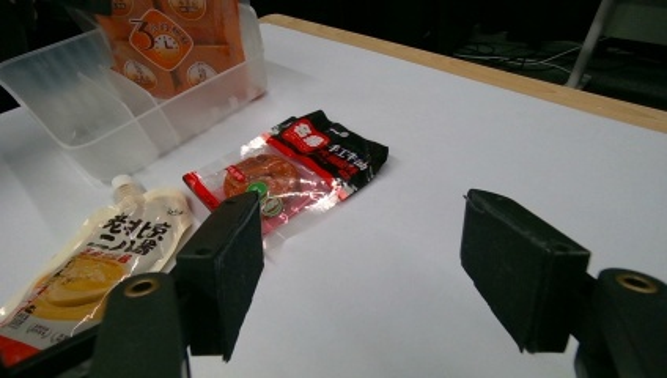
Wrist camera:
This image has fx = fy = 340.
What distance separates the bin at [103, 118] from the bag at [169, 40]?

13.0 cm.

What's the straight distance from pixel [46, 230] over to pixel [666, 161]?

52.1 cm.

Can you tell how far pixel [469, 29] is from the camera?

190.2 cm.

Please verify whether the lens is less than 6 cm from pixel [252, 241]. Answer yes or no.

No.

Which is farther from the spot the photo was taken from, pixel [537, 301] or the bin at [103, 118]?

The bin at [103, 118].

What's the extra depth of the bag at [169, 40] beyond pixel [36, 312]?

15.6 cm.

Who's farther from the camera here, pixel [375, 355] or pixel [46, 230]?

Pixel [46, 230].

